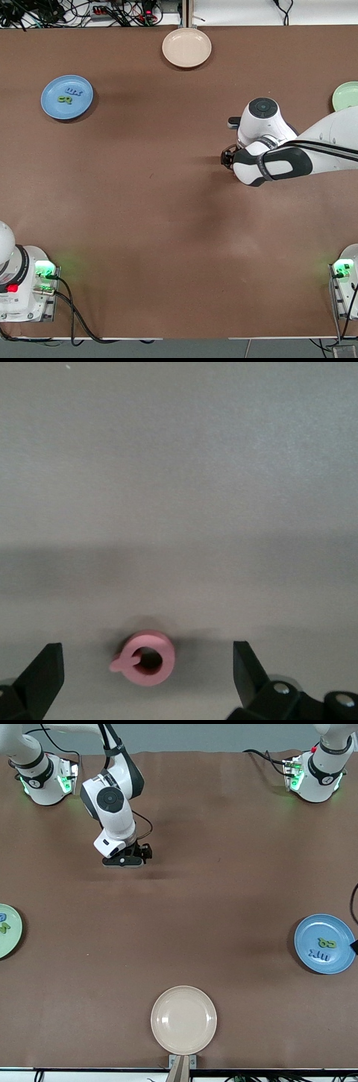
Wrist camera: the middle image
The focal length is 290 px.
<question>the depth at the red letter located at <160, 669>, in cm?</question>
<answer>~17.3cm.</answer>
<question>Pixel <287, 448> is how far from the camera, in cm?</question>
<answer>~16.7cm.</answer>
<question>Distance of pixel <22, 654> from the lens, in cm?</question>
<answer>~17.6cm.</answer>
<question>Pixel <149, 593> — depth, in cm?</question>
<answer>~17.5cm.</answer>
